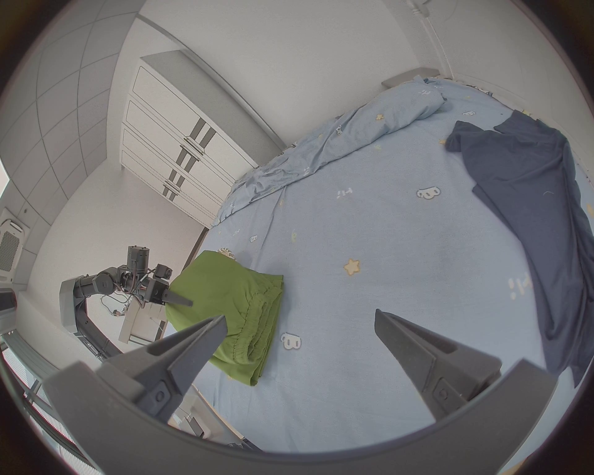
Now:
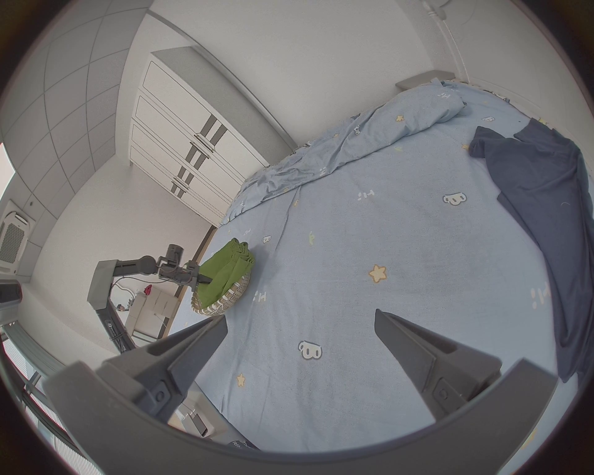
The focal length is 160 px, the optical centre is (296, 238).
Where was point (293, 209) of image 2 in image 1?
[278, 209]
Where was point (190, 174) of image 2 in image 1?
[181, 177]
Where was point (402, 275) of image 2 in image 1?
[374, 267]
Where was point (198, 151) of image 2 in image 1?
[188, 154]
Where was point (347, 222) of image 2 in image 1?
[326, 220]
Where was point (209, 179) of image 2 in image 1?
[200, 181]
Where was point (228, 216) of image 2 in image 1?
[219, 217]
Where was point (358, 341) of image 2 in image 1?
[333, 331]
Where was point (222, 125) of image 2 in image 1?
[211, 128]
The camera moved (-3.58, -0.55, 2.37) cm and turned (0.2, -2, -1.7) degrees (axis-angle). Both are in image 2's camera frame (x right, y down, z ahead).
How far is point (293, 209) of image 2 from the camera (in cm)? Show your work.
Match in image 1: (278, 209)
Lens distortion: small
With the camera's turn undone = (278, 209) rotated by (-0.2, 2, 1.7) degrees = (284, 209)
Parallax in x = 284 - 293 = -9 px, too small to triangulate
Depth by eye ≈ 64.5 cm
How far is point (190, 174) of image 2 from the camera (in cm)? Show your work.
Match in image 1: (181, 177)
Lens distortion: too large to triangulate
Depth by eye ≈ 159.6 cm
